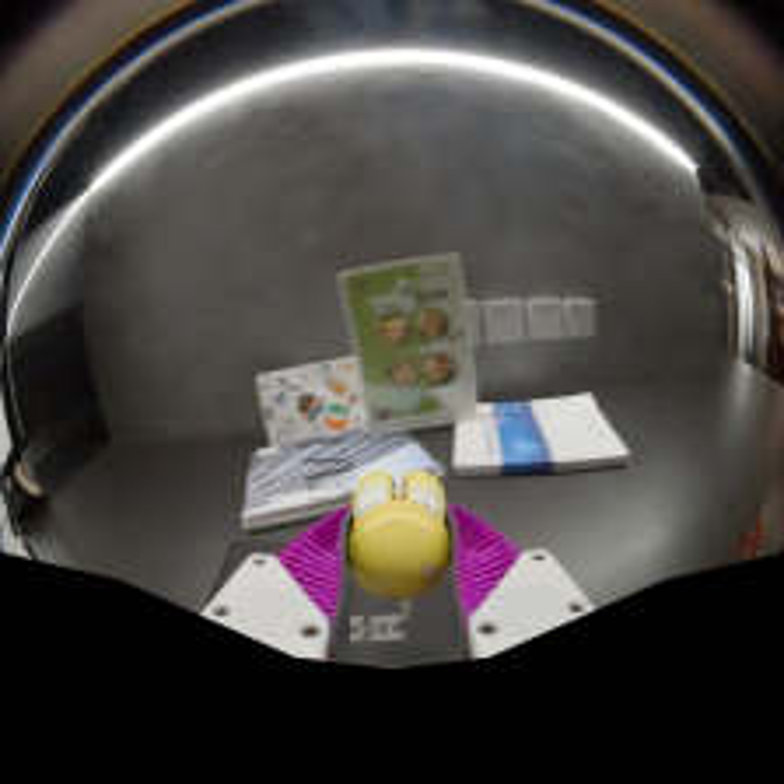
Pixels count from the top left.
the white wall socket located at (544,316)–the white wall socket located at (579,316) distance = 3.9 inches
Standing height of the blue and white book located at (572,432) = 1.3 inches
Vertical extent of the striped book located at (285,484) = 0.8 inches
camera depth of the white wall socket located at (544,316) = 23.7 inches
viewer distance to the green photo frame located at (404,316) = 20.7 inches
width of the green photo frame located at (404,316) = 8.2 inches
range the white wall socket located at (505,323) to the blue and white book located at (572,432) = 10.5 inches
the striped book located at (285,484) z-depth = 17.7 inches
